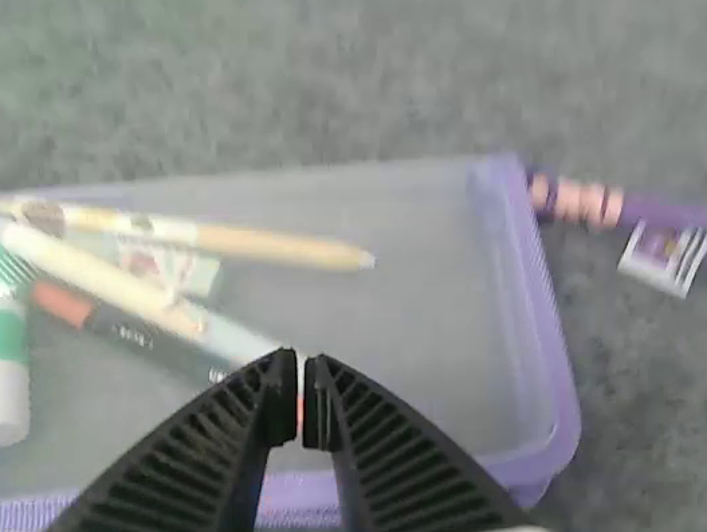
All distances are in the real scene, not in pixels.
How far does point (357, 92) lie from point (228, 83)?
6.6 centimetres

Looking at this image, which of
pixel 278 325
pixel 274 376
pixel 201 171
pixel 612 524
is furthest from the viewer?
pixel 201 171

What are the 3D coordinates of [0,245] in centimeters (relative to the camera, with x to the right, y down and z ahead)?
(-12.6, -0.7, 21.5)

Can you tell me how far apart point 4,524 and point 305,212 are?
15.2 cm

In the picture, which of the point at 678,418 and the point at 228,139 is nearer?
the point at 678,418

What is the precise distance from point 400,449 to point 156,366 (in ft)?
0.47

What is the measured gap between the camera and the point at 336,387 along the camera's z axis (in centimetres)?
11.7

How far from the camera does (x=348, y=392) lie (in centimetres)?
11.5

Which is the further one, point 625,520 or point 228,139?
point 228,139

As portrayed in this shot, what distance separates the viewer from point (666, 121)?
31.5cm

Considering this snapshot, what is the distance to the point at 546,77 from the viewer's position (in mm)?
329

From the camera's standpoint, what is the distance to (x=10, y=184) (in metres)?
0.26

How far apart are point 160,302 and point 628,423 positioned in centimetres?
17.4

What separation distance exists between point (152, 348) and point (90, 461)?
0.04 m

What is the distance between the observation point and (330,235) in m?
0.26

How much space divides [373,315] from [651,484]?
0.11 metres

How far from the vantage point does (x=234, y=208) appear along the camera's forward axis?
0.848 ft

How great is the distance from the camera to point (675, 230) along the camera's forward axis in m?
0.27

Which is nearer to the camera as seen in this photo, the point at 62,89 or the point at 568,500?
the point at 568,500

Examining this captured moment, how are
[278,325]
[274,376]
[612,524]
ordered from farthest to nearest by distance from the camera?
[278,325], [612,524], [274,376]

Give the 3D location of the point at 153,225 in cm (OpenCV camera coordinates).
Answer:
(-8.0, -1.6, 24.1)

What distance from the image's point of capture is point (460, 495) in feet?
0.30

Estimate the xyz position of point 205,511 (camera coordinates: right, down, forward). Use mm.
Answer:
(-21, 35, 87)
